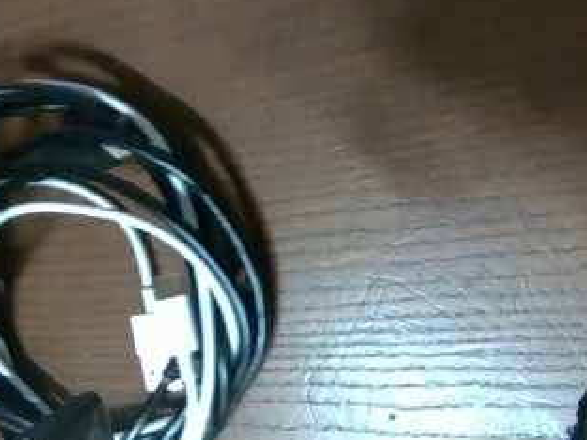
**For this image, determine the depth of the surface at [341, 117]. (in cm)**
Maybe 16.7 cm.

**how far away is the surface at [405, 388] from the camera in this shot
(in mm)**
Roughly 173 mm from the viewpoint.

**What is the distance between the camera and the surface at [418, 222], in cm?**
16.4 cm or so.

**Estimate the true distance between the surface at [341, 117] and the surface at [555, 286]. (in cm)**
Roughly 7.2 cm.

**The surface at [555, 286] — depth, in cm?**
The depth is 15.5 cm.

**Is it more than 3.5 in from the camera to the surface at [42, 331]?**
Yes

